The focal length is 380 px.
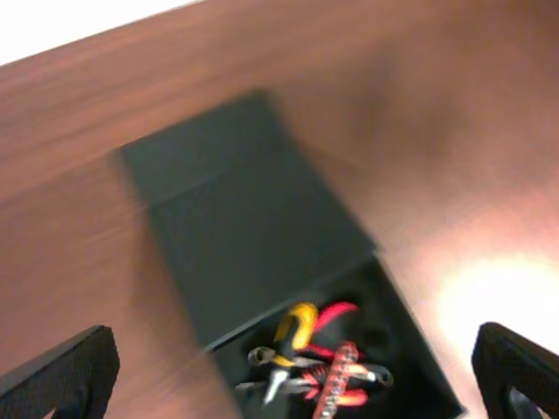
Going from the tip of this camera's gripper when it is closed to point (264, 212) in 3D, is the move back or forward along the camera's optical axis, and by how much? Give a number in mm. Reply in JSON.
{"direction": "forward", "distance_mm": 319}

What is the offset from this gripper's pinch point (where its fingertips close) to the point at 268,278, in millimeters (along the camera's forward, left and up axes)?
(276, 14, -34)

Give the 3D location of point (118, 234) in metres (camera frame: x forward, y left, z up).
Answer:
(0.433, 0.180, -0.028)

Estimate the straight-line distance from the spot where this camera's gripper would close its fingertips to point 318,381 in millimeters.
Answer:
349

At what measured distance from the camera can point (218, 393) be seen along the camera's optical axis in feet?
1.363

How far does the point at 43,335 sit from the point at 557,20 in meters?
0.814

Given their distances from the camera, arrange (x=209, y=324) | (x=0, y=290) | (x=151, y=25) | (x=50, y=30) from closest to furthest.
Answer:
(x=209, y=324) → (x=0, y=290) → (x=50, y=30) → (x=151, y=25)

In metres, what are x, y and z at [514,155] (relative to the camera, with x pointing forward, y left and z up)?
(0.509, -0.328, 0.076)

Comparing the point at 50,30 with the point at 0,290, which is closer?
the point at 0,290

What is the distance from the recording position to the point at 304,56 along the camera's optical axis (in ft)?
1.633

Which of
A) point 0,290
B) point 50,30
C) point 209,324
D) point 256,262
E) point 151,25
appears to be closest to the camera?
point 209,324

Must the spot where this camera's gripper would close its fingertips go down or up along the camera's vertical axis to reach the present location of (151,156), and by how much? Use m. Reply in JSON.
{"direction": "up", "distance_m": 0.096}

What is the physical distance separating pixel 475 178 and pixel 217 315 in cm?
37.9

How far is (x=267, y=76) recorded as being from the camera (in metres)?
0.487

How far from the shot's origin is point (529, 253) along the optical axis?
1.597ft

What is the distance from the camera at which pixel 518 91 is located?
0.528 m

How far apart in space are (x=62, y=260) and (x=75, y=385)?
393mm

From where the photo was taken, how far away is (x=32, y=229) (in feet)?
1.392

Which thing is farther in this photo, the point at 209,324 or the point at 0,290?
the point at 0,290

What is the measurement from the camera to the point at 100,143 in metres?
0.448

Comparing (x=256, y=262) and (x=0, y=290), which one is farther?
(x=0, y=290)

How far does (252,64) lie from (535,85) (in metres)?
0.413

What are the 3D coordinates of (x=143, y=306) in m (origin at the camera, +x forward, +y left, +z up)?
(0.423, 0.149, -0.107)

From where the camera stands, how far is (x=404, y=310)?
0.384 meters

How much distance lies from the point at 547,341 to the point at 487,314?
9.2 cm

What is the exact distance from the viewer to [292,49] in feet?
1.632

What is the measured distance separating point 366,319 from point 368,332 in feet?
0.049
